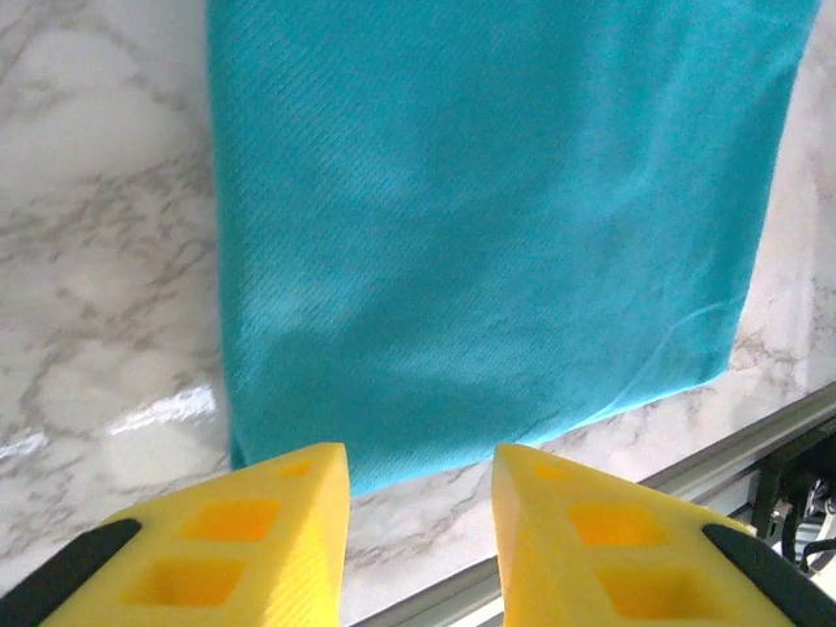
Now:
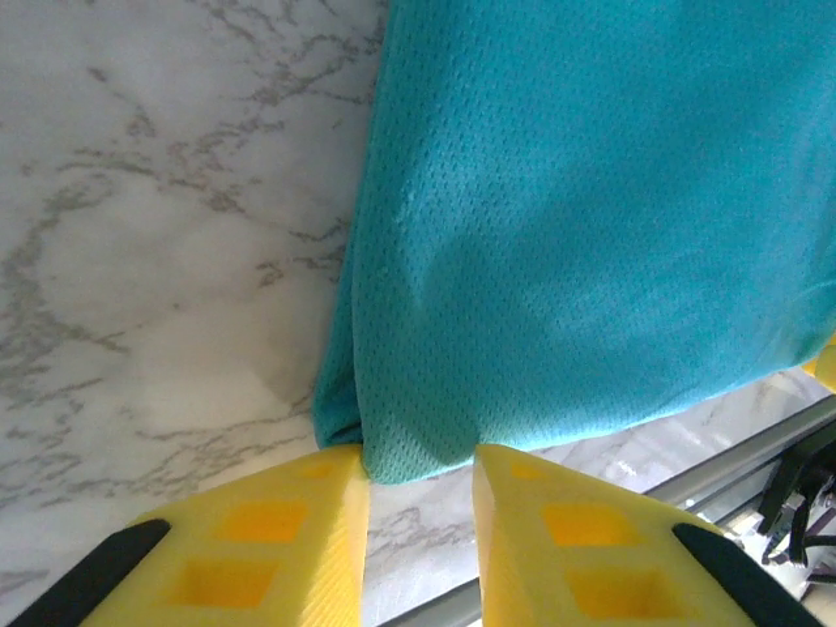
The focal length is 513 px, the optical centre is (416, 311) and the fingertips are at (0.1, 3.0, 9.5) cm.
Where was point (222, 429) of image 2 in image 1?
[168, 482]
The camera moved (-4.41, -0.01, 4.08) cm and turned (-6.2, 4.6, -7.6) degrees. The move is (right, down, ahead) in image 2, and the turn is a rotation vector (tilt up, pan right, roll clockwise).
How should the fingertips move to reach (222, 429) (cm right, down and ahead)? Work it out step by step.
Match in image 1: (168, 482)
Lens distortion: small
With the camera's turn undone = (168, 482) rotated by (6.2, -4.6, 7.6) degrees = (105, 391)
Parallax in x = 105 - 222 = -117 px
Pixels from centre = 105 - 416 = -311 px
Depth = (focal length · move right - pixels from centre · move ahead) / parallax = (513 · (-4.41) - (-311) · 4.08) / (-117) = (-2262.33 - (-1268.88)) / (-117) = -993.45 / (-117) = 8.5 cm
Right of the camera = (x - centre x) · depth / focal length = (222 - 416) · 8.5 / 513 = -3.2 cm
Down from the camera = (y - centre y) · depth / focal length = (429 - 311) · 8.5 / 513 = 2.0 cm
Offset = (right, down, depth) - fingertips = (-3.2, 2.0, 8.5) - (0.1, 3.0, 9.5) = (-3.3, -1.0, -1.0) cm
Would the fingertips close on that exact spot? maybe
